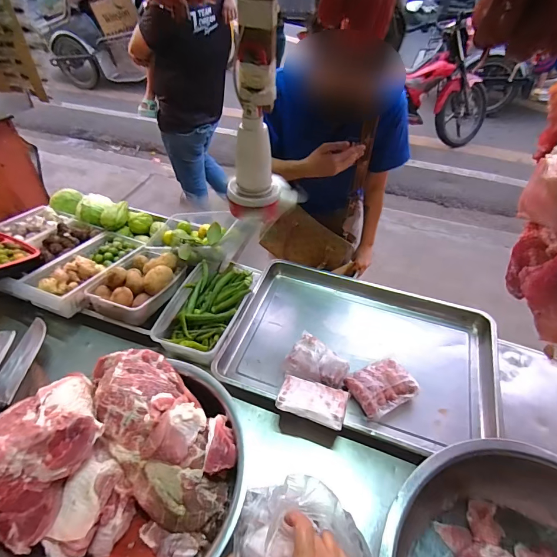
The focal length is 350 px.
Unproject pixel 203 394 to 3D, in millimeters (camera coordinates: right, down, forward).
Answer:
(-141, 219, 654)

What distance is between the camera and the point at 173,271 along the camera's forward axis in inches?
35.18

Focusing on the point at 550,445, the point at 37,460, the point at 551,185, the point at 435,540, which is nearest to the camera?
the point at 551,185

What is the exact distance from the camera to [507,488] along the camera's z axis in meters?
0.607

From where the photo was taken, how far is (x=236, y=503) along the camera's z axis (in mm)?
512

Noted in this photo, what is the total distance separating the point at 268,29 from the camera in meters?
0.387

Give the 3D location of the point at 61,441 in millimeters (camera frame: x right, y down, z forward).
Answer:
(-311, 234, 497)

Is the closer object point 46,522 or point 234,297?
point 46,522

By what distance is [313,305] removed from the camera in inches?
36.58

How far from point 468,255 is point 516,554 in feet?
6.202

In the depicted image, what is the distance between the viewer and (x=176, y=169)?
1744 millimetres

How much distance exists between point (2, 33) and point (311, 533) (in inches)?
32.58

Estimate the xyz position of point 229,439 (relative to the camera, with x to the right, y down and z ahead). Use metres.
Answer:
(-0.080, 0.266, 0.573)

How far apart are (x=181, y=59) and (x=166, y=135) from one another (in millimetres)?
352

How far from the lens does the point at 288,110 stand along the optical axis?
0.809m

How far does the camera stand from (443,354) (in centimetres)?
79.3

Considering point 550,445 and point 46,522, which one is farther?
point 550,445

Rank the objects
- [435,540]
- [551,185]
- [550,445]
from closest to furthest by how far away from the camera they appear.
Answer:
[551,185]
[435,540]
[550,445]

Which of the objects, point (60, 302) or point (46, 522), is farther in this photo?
point (60, 302)

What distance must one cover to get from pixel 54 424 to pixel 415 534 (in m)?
0.585

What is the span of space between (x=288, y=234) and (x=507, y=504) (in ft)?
2.688

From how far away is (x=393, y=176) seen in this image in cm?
259.1

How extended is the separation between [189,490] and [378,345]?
519 mm
